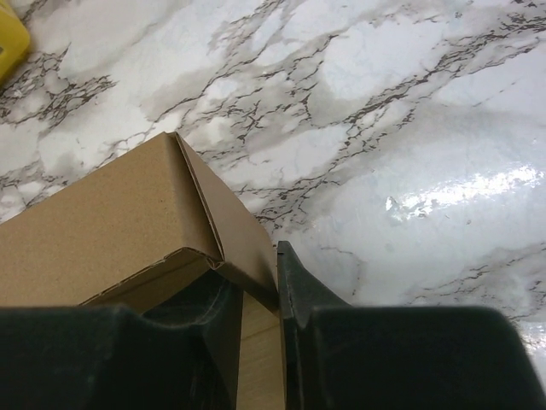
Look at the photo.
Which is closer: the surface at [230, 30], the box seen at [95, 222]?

the box seen at [95, 222]

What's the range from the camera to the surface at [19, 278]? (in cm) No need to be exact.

11 cm

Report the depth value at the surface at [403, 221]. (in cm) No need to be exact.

17 cm

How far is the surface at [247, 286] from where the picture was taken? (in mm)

114 mm

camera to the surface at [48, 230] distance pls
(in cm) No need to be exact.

11 cm

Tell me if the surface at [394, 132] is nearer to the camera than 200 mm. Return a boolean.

true

